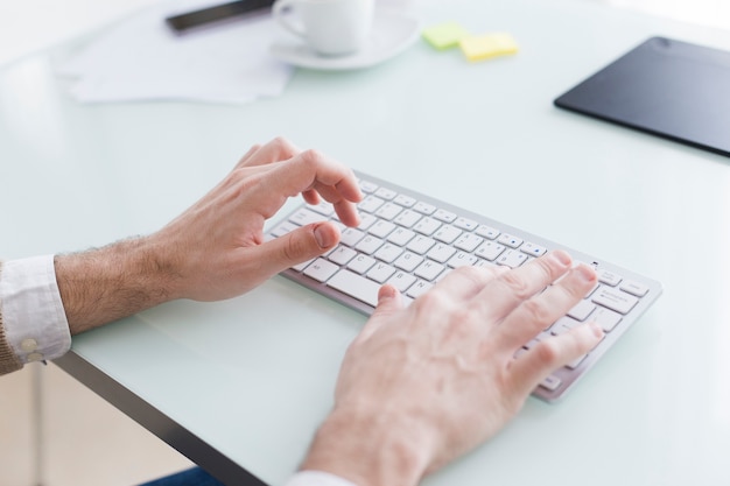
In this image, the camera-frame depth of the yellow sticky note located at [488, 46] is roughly 117 cm.
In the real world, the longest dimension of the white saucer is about 14 cm.
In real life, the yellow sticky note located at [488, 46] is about 5 cm long.
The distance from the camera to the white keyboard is 86 cm.
